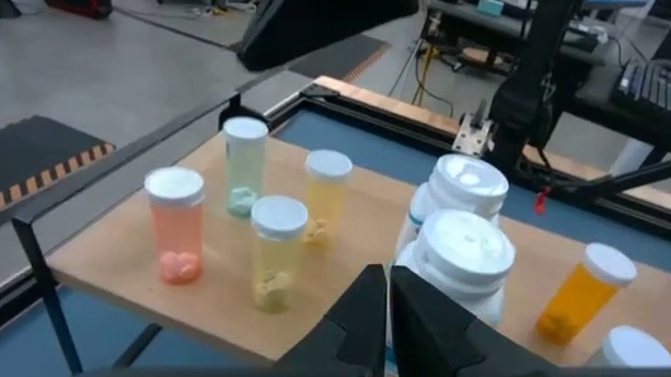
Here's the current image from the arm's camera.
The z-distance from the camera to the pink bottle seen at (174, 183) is 20 centimeters.
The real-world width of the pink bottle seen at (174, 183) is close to 2 centimeters.
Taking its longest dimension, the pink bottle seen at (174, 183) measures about 6 centimeters.
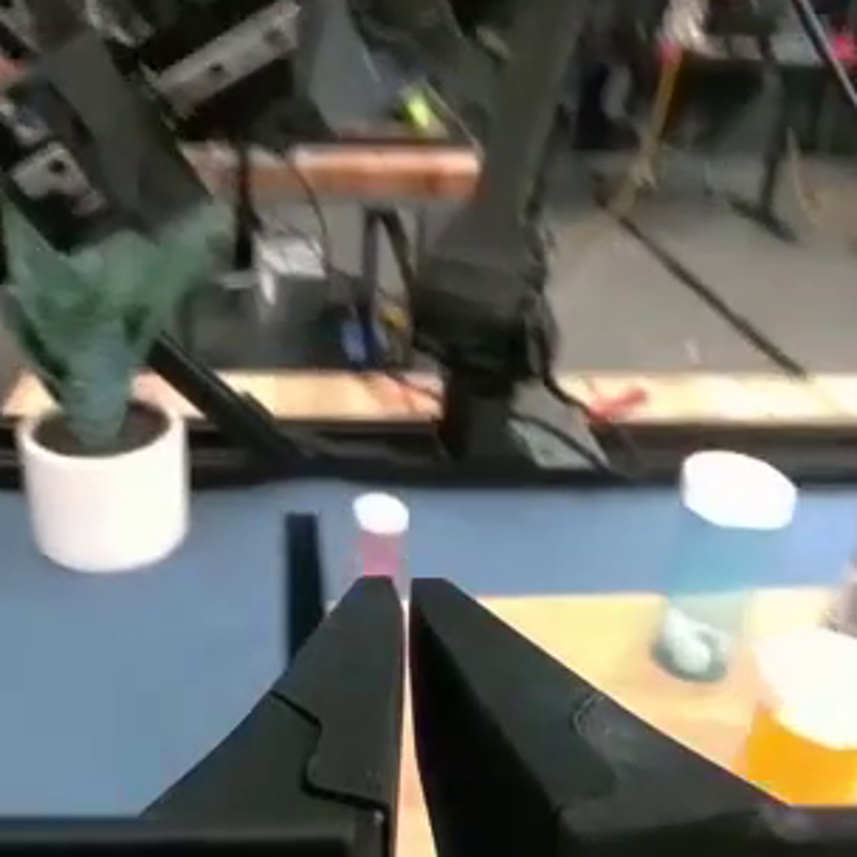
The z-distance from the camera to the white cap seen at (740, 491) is 23 centimeters.
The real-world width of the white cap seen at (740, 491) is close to 3 centimeters.
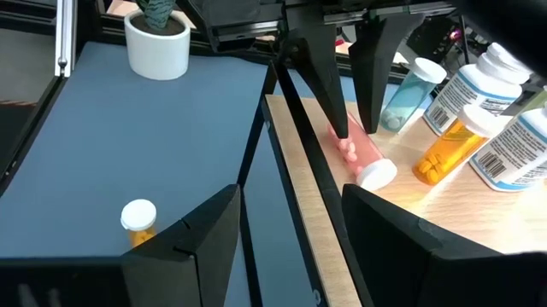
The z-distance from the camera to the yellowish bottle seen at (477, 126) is 17 centimeters.
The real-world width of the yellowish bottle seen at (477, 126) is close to 2 centimeters.
